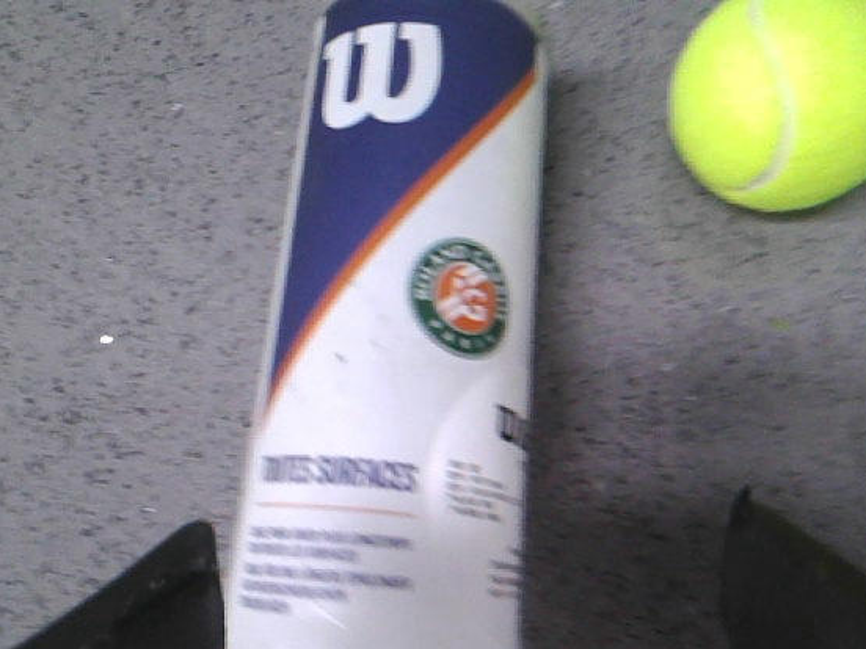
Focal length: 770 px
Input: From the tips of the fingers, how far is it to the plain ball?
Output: The plain ball is 6.3 inches away.
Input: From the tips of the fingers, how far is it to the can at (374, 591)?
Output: The can is 2.3 inches away.
